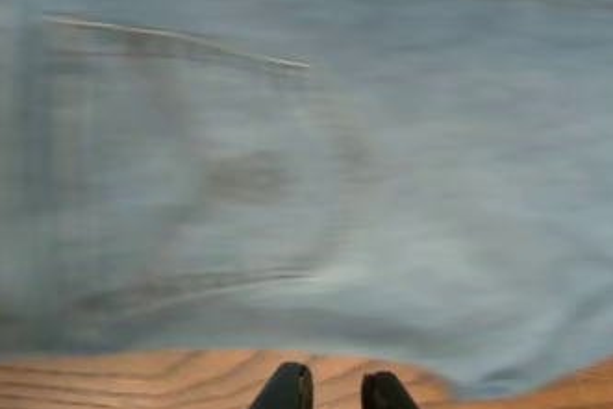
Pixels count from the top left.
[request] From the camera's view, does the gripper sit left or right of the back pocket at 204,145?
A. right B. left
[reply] A.
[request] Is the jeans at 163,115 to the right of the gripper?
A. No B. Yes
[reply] A.
